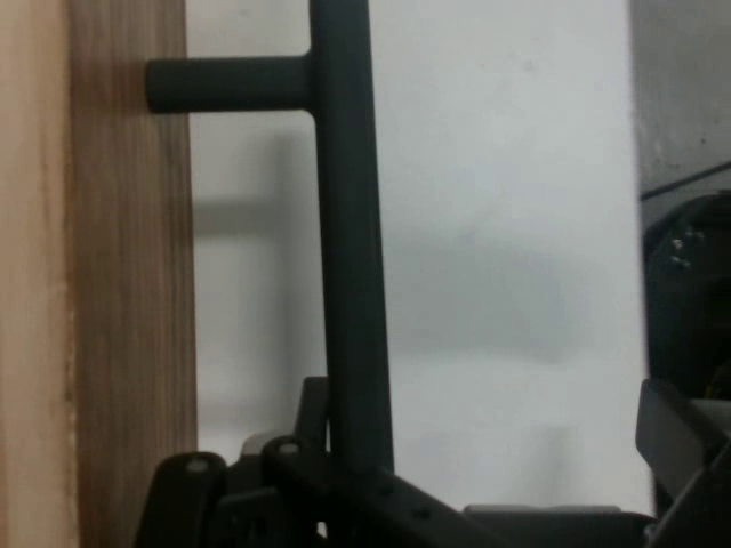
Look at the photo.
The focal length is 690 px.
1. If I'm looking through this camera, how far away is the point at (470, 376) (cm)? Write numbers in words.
twenty-four centimetres
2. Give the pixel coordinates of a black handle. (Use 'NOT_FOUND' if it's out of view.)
(348, 228)
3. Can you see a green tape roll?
no
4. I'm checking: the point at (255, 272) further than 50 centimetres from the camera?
no
